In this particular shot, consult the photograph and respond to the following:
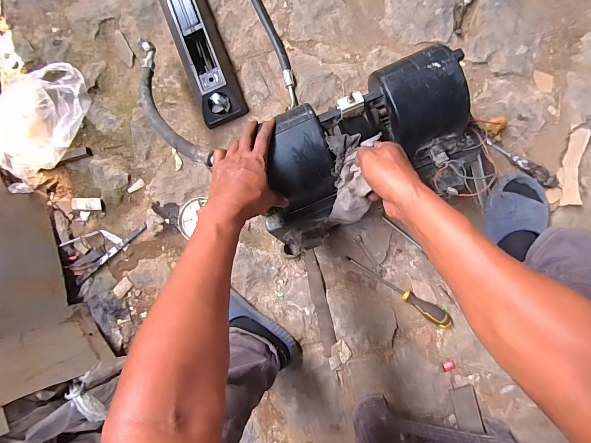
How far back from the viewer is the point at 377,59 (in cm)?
75.1

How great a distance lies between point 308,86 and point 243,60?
0.173m

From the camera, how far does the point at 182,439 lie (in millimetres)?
236

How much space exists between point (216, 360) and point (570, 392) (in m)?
0.293

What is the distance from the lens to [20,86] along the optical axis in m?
0.751

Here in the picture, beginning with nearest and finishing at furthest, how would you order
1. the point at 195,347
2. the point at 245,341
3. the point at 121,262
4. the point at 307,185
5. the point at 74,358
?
the point at 195,347 < the point at 307,185 < the point at 245,341 < the point at 74,358 < the point at 121,262

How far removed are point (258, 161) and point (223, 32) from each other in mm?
508

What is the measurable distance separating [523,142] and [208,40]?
712 millimetres

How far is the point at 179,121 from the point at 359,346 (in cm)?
66.1

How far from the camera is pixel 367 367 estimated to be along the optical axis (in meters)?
0.726

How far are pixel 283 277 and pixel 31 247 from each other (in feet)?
1.856

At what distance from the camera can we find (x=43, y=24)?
0.824 meters

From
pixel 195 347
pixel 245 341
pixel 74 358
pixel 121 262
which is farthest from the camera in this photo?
pixel 121 262

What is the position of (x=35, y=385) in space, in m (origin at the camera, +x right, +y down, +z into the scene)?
(-0.469, 0.296, 0.593)

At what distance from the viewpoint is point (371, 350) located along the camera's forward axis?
72.4cm

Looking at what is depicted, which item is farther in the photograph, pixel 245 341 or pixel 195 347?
pixel 245 341

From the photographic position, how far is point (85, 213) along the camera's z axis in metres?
0.815

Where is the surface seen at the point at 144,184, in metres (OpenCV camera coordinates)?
(-0.363, -0.090, 0.795)

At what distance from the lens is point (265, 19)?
76.8cm

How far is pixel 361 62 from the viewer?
0.754m

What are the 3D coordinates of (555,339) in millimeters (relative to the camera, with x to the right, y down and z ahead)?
(220, 100, 287)

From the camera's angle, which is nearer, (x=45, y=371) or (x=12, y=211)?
(x=45, y=371)

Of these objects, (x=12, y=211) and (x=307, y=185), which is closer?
(x=307, y=185)
